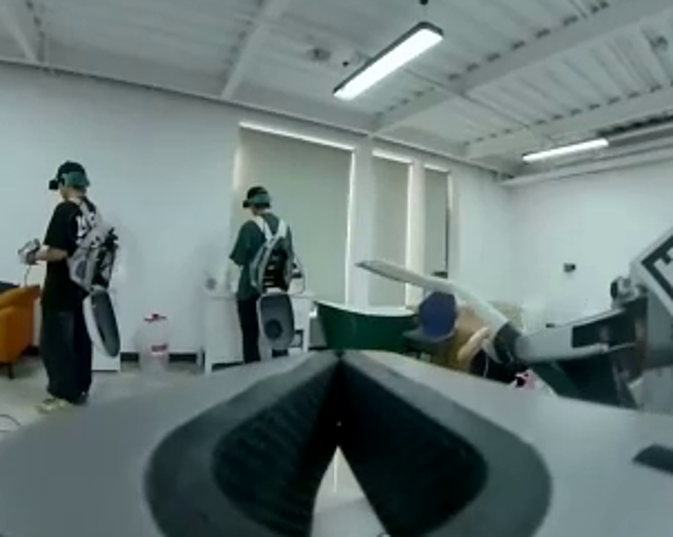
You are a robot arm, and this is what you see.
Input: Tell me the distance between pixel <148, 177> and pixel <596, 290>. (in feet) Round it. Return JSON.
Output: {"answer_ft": 19}
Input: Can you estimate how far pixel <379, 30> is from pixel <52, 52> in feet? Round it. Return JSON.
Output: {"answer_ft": 9}
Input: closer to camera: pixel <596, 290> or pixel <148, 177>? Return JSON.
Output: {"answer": "pixel <148, 177>"}
